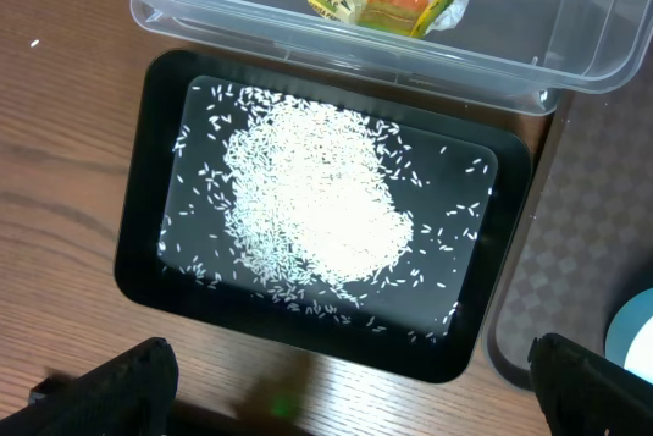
Distance from the fingertips to the black tray at (x=429, y=360): 240 millimeters.
